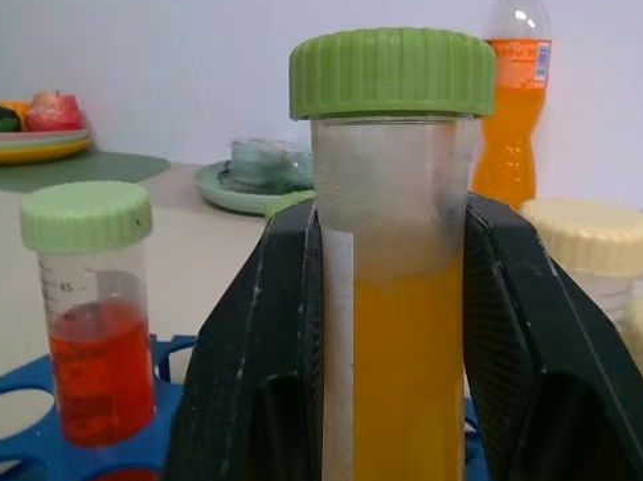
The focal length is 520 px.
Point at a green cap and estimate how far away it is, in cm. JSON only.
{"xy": [388, 70], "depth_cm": 7.1}
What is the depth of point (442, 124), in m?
0.075
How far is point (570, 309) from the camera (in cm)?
6.4
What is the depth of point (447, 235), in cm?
8.0
